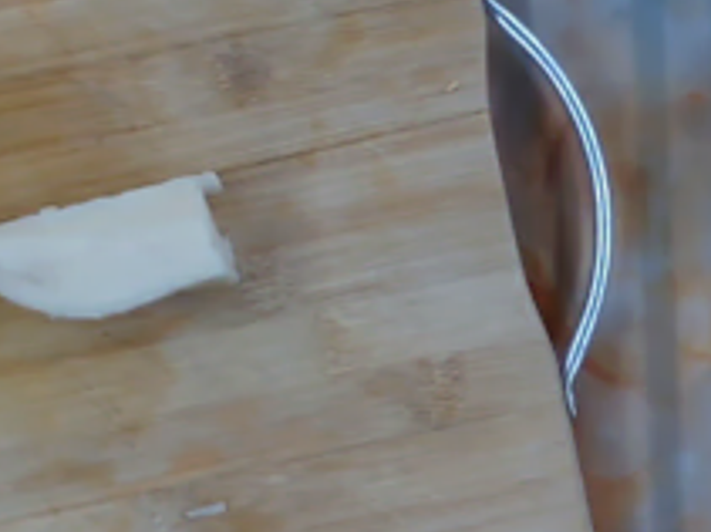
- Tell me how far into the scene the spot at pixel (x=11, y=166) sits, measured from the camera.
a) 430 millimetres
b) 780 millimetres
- a
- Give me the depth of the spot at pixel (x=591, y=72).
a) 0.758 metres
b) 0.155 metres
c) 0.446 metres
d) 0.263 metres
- c
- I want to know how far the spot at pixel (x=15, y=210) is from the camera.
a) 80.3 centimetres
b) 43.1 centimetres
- b
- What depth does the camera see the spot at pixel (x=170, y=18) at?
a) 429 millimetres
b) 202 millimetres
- a
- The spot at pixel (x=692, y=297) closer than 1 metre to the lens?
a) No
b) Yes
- b
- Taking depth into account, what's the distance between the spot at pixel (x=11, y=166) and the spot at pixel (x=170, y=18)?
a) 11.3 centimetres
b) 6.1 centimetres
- b
